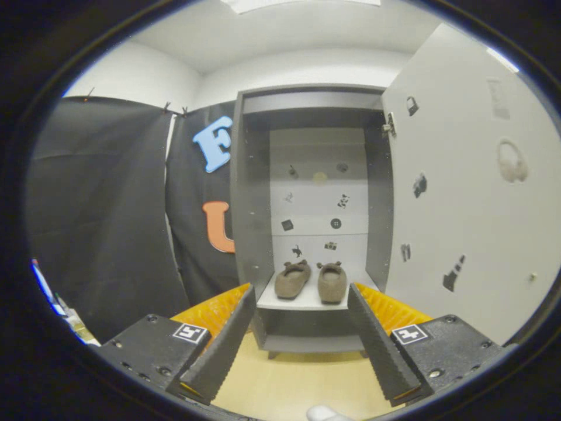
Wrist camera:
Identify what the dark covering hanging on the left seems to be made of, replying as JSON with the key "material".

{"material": "fabric"}

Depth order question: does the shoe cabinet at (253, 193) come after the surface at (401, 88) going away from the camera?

yes

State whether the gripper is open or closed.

The gripper is open.

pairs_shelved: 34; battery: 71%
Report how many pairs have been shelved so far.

So far, 34 pairs have been shelved.

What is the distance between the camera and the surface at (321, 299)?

about 41.6 cm

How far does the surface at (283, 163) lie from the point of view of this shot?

about 66.8 cm

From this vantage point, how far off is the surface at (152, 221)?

about 88.4 cm

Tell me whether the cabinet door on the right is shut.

No, it's open.

